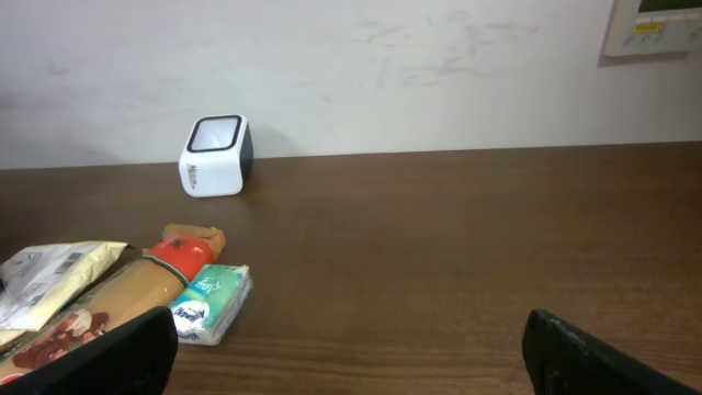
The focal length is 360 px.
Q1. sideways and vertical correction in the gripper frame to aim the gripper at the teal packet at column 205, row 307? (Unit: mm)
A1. Left 121 mm, down 139 mm.

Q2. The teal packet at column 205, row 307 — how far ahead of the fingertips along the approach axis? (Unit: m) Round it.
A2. 0.16 m.

